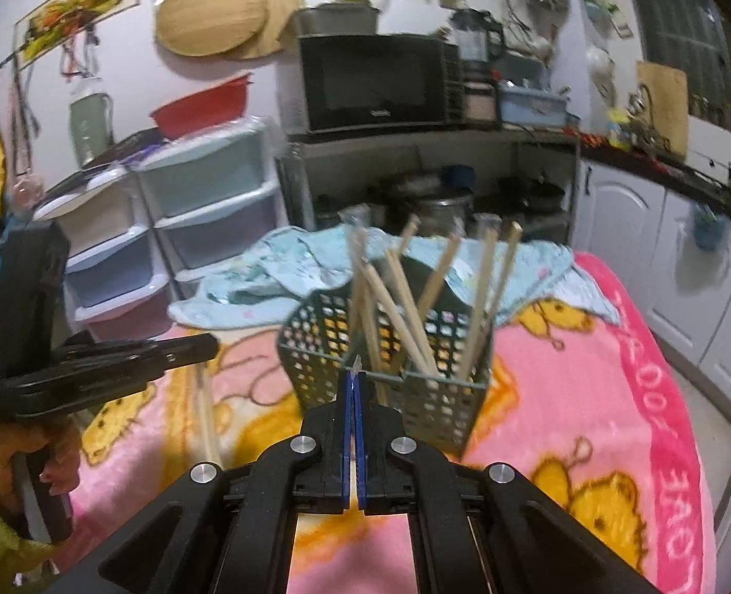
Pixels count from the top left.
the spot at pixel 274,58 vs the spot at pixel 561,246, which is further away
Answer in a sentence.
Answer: Of the spot at pixel 274,58 and the spot at pixel 561,246, the camera is farther from the spot at pixel 274,58.
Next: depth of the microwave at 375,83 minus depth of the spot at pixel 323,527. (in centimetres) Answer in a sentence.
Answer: Depth-wise, the microwave at 375,83 exceeds the spot at pixel 323,527 by 43.5 centimeters.
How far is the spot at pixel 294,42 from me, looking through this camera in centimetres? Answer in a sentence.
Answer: The depth of the spot at pixel 294,42 is 54.9 centimeters.
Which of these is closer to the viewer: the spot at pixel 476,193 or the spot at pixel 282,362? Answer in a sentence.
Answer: In the comparison between the spot at pixel 476,193 and the spot at pixel 282,362, the closer to the camera is the spot at pixel 282,362.
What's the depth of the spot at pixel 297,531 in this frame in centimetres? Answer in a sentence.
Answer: From the lens, the spot at pixel 297,531 is about 21.0 centimeters away.
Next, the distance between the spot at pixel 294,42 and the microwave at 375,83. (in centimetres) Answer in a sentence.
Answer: Measured point to point, the spot at pixel 294,42 and the microwave at 375,83 are 22.4 centimeters apart.
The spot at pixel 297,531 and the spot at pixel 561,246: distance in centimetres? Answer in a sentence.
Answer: The estimated distance from the spot at pixel 561,246 to the spot at pixel 297,531 is 66.9 centimeters.
